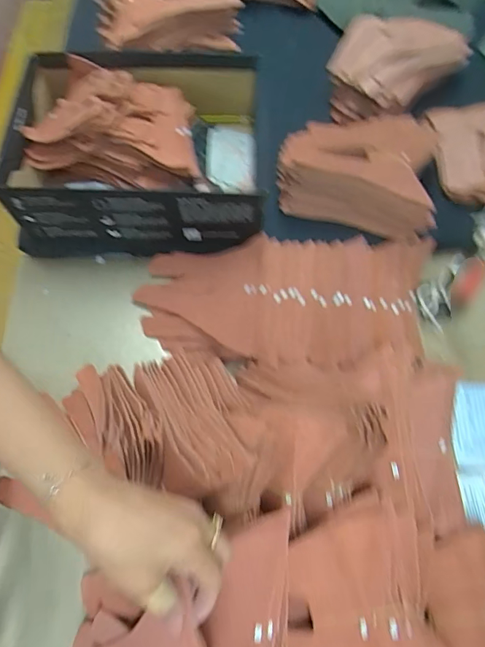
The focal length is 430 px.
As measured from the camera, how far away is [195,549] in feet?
0.96

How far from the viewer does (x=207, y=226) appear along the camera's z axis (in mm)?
583

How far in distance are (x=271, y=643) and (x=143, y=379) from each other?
11.46 inches

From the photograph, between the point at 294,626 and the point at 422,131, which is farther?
the point at 422,131

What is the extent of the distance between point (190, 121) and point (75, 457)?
51.7cm

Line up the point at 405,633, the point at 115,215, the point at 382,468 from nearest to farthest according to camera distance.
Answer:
the point at 405,633 < the point at 382,468 < the point at 115,215

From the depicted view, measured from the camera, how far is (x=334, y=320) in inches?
22.16

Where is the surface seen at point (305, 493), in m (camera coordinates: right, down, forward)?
(0.063, 0.171, 0.436)

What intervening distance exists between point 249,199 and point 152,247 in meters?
0.17

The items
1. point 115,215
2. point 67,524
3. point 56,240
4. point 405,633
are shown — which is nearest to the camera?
point 67,524

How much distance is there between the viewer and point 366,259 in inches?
23.92

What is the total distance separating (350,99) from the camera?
66.7 cm

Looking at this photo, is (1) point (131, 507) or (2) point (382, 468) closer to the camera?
(1) point (131, 507)

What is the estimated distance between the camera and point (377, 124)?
60.1 centimetres

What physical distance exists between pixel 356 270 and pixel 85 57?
0.49 m

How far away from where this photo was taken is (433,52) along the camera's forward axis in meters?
0.67

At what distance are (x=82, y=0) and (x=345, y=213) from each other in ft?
2.58

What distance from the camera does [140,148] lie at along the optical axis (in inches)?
23.17

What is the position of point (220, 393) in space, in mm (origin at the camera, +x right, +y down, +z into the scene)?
(-23, 75, 464)

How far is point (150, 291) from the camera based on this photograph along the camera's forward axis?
2.021ft

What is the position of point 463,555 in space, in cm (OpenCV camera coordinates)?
(22.8, 23.9, 44.6)

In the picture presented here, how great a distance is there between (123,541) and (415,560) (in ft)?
0.94
